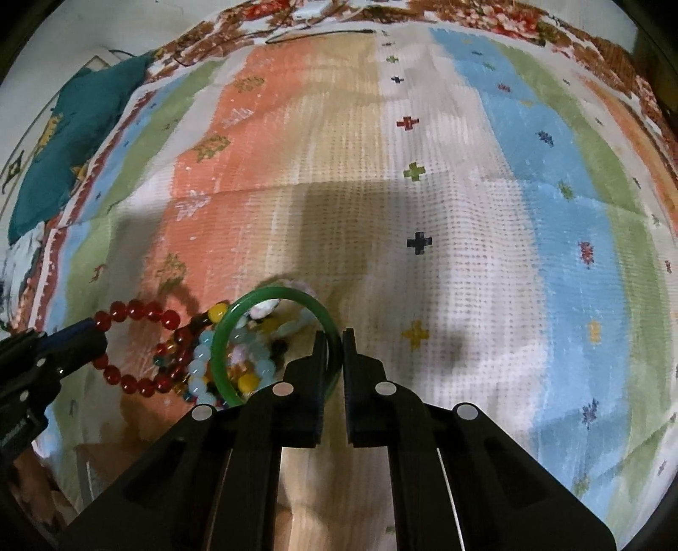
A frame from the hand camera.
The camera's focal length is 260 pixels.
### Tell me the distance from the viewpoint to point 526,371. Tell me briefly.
The range from the camera to point 526,371 is 11.8 cm.

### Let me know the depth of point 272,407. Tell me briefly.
Seen from the camera, point 272,407 lies at a depth of 6.8 cm.

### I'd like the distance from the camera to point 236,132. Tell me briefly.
Point 236,132 appears at a camera distance of 22.4 cm.

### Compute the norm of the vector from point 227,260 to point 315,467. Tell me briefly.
The vector from point 227,260 to point 315,467 has a length of 14.9 cm.

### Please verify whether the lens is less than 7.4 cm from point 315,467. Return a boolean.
False

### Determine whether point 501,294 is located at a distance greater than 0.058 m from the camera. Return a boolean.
True

